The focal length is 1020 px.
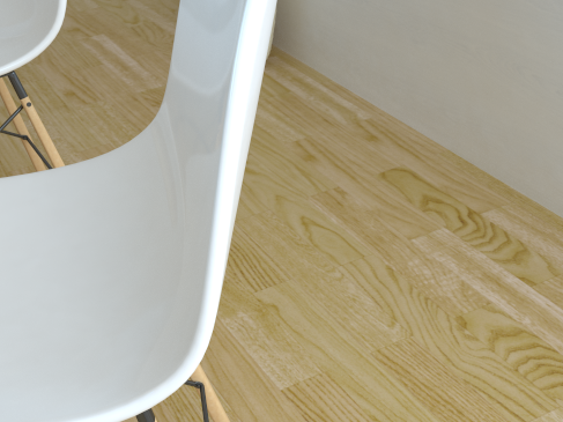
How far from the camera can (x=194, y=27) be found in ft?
3.20

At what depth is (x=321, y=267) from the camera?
1.75 metres

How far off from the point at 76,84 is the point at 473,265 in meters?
1.21

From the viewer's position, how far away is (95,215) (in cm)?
103

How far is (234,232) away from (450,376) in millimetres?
531

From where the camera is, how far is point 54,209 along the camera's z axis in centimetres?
104

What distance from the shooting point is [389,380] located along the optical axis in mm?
1494

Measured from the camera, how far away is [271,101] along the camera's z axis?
2.36m

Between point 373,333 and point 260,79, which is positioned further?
point 373,333

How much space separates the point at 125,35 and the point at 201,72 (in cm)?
192

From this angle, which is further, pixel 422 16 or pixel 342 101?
pixel 342 101

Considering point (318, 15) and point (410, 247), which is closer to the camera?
point (410, 247)

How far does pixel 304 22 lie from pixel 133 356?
5.80ft

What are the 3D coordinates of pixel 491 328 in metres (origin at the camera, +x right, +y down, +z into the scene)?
(0.32, 0.18, 1.58)

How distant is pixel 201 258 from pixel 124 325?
87 millimetres

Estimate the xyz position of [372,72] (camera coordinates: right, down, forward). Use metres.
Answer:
(0.20, -0.31, 2.26)

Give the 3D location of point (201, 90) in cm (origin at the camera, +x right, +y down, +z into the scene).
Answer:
(-8, -11, 96)

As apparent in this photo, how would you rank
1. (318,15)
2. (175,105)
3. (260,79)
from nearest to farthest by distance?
(260,79) → (175,105) → (318,15)

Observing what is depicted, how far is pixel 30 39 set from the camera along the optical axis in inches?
56.3

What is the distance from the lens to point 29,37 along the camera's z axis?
1.45m

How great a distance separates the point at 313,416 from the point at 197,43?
654 mm

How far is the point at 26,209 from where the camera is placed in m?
1.05

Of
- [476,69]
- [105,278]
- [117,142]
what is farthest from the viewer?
[117,142]
